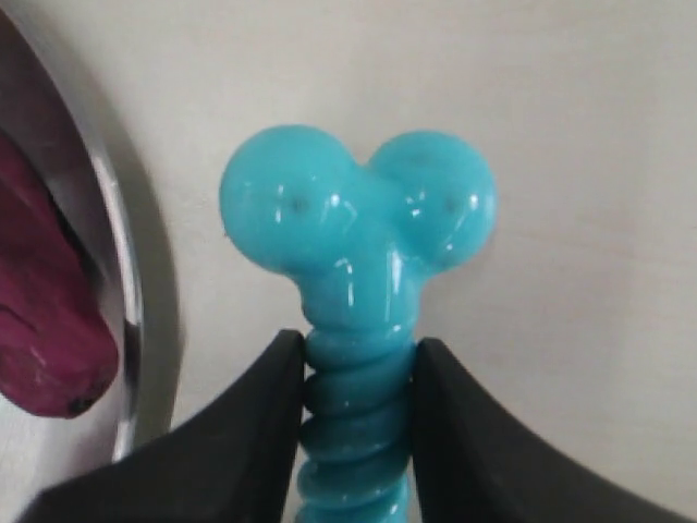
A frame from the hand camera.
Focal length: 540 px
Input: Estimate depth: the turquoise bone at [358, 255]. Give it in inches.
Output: 4.2
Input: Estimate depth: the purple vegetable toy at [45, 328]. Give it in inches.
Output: 4.1
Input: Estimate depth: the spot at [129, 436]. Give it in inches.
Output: 5.0
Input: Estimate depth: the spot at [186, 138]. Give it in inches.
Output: 5.6
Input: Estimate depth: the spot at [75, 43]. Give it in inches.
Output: 5.6
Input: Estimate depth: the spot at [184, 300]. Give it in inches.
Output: 5.6
